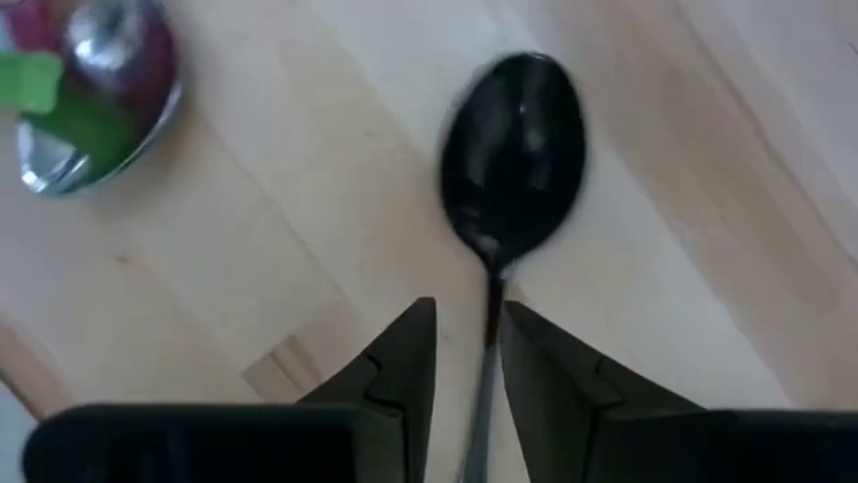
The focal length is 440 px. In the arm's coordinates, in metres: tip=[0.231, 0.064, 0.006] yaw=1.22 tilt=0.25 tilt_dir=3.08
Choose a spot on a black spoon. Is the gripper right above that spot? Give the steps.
Black spoon: at (516, 134)
Spot straight below the gripper: (471, 298)
Offset right in the image ~ 0.010 m
Offset up in the image ~ 0.046 m
Image right, in the arm's axes = (cos(yaw), sin(yaw)) = (cos(1.22), sin(1.22)) = (0.344, 0.939)
Image up, in the arm's axes = (-sin(yaw), cos(yaw)) = (-0.939, 0.344)
Move = offset right * image right + offset up * image up = 0.010 * (0.344, 0.939) + 0.046 * (-0.939, 0.344) = (-0.040, 0.025) m
New position = tip + move = (0.231, 0.064) + (-0.040, 0.025) = (0.191, 0.089) m
Length of the move = sqrt((-0.040)**2 + 0.025**2) = 0.047 m
Lined up (within 0.02 m)? 0.047 >= 0.02, so no
